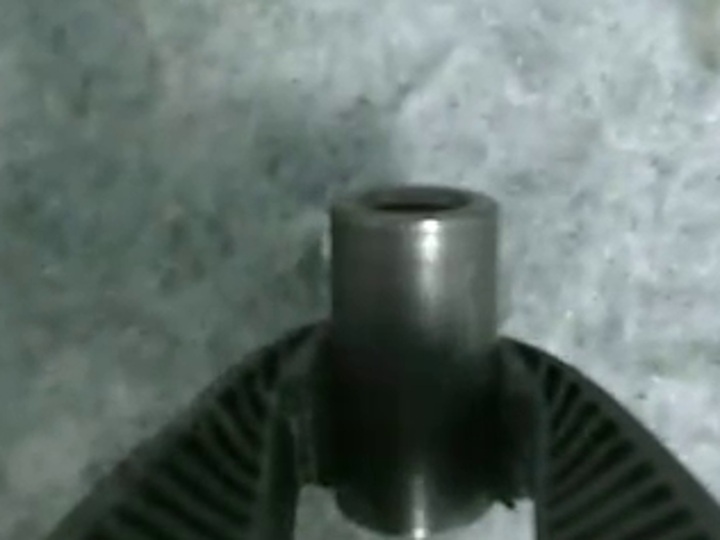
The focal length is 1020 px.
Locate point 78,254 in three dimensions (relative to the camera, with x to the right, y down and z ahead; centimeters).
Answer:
(-3.7, -0.2, 14.0)

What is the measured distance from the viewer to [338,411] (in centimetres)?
11.8

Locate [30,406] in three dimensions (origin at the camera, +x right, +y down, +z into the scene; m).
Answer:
(-0.041, 0.017, 0.137)

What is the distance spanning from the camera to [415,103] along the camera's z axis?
0.142 metres

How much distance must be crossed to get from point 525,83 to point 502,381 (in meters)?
0.047

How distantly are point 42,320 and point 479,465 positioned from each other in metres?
0.060

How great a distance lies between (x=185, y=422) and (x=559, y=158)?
6.3 cm

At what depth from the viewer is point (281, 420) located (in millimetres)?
109

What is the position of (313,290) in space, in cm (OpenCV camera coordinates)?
(-0.6, 0.3, 13.8)

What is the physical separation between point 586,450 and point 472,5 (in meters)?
0.069

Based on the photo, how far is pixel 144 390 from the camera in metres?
0.137

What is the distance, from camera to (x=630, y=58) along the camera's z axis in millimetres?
142

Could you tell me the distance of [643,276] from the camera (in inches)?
5.39

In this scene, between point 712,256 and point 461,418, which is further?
point 712,256

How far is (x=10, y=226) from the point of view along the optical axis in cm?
14.1

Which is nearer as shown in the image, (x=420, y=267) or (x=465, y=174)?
(x=420, y=267)

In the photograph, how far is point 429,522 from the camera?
115 mm

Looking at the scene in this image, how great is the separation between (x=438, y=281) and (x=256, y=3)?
5.8cm

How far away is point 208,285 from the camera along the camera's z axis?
0.455 feet

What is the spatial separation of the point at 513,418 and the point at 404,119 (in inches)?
1.86
